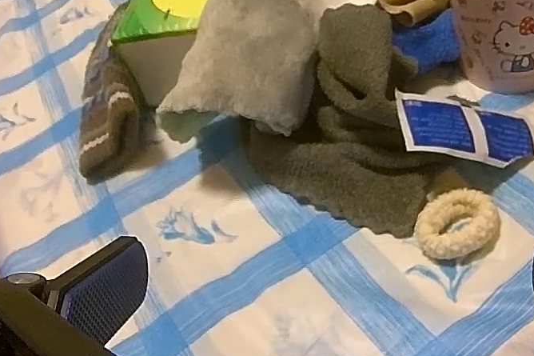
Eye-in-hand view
Q: If a caption for this image read 'the striped knit sock at pixel (110, 119) is on the right, the cream scrunchie is on the left', would the caption contain an error?
1: no
2: yes
A: 2
Q: If this camera image were flipped horizontally once, which side of the striped knit sock at pixel (110, 119) would the cream scrunchie be on: right or left?
1: left
2: right
A: 1
Q: With scissors working up from the picture's bottom, which of the striped knit sock at pixel (110, 119) or the cream scrunchie do they reach first?
1: the striped knit sock
2: the cream scrunchie
A: 2
Q: Calling sorted(objects, key=lambda o: o.y) on pixel coordinates with y pointing down, which is first, the blue packet at pixel (462, 131) or the cream scrunchie?
1: the cream scrunchie
2: the blue packet
A: 2
